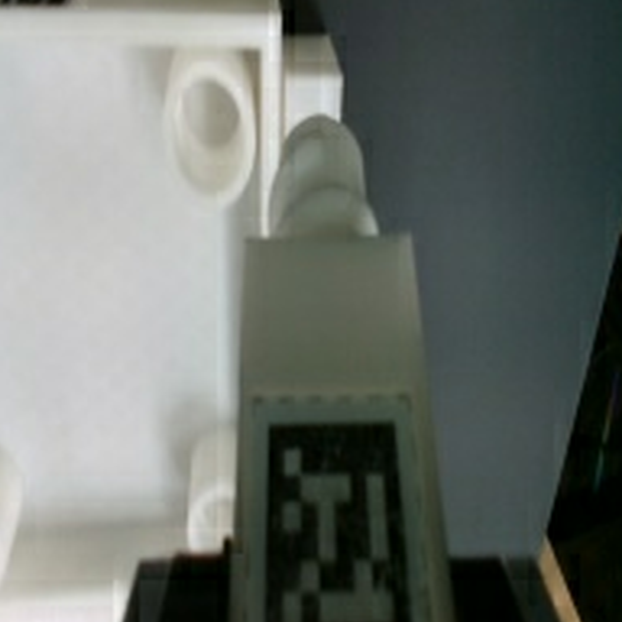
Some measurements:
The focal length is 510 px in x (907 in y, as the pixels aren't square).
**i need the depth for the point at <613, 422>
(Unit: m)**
1.157 meters.

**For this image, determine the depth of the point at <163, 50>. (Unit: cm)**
19.6 centimeters.

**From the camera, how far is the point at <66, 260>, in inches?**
8.5 inches.

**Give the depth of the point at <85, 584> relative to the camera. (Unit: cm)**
24.4 centimeters.

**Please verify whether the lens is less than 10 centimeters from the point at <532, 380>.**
No.

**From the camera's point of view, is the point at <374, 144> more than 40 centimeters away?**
No.

